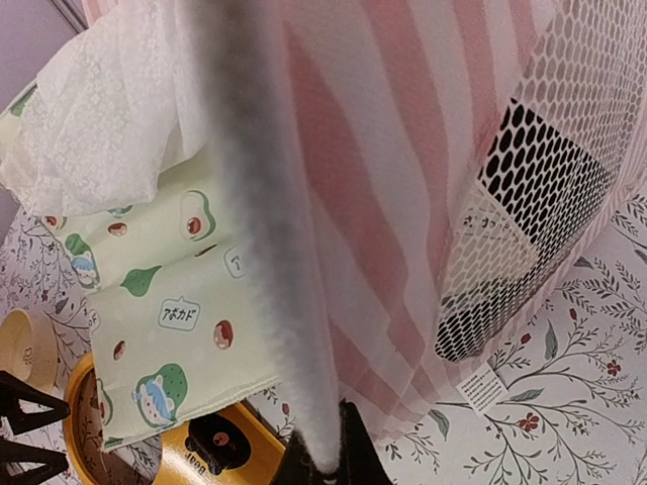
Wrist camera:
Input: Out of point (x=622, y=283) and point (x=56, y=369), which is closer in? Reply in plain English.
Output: When point (x=622, y=283) and point (x=56, y=369) are compared by distance to the camera, the closer is point (x=622, y=283).
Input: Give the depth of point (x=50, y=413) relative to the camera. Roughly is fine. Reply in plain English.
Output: Point (x=50, y=413) is at a depth of 23cm.
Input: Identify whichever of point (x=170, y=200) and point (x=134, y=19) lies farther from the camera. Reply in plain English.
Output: Of the pair point (x=170, y=200) and point (x=134, y=19), the one farther out is point (x=170, y=200).
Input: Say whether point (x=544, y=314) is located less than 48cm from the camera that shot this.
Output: Yes.
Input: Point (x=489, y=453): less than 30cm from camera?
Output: Yes.
